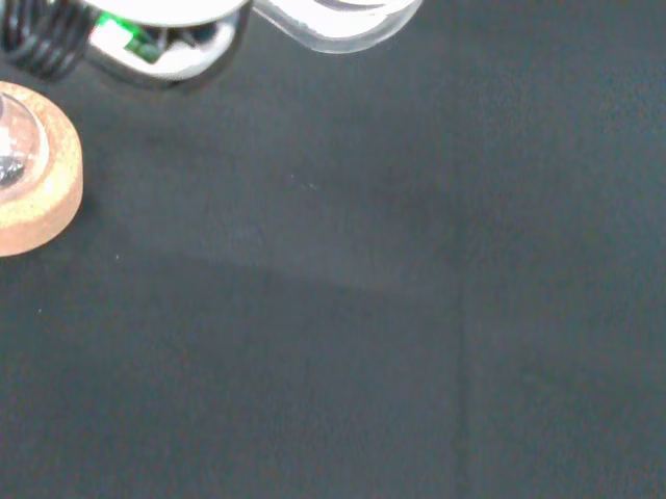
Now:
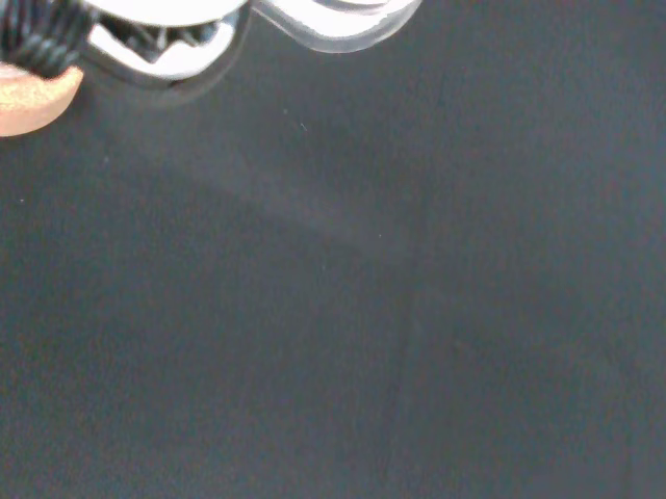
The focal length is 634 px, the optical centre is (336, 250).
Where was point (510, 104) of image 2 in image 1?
[536, 119]
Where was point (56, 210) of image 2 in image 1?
[73, 313]
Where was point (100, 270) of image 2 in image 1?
[122, 365]
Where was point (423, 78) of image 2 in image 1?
[432, 114]
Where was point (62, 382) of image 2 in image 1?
[96, 483]
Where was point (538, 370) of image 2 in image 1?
[634, 394]
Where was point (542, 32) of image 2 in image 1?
[557, 42]
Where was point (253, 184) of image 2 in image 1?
[268, 252]
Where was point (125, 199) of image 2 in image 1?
[139, 290]
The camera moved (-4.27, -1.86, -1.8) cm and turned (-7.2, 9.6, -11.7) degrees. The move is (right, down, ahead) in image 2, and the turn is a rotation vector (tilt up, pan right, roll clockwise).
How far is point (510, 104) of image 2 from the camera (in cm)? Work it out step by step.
In image 1: (536, 119)
Lens distortion: small
With the camera's turn undone = (536, 119) rotated by (7.2, -9.6, 11.7) degrees = (459, 74)
Shift in x = 459 − 510 = -51 px
Pixels from centre = 459 − 336 = 123 px
Depth = (focal length × move right − pixels from centre × move ahead) / shift = (634 × (-4.27) − 123 × (-1.8)) / (-51) = (-2707.18 − (-221.4)) / (-51) = -2485.78 / (-51) = 48.7 cm
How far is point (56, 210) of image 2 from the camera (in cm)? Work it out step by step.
In image 1: (73, 313)
Lens distortion: small
With the camera's turn undone = (73, 313) rotated by (7.2, -9.6, 11.7) degrees = (-62, 164)
Shift in x = -62 − 56 = -118 px
Pixels from centre = -62 − 336 = -398 px
Depth = (focal length × move right − pixels from centre × move ahead) / shift = (634 × (-4.27) − (-398) × (-1.8)) / (-118) = (-2707.18 − 716.4) / (-118) = -3423.58 / (-118) = 29.0 cm
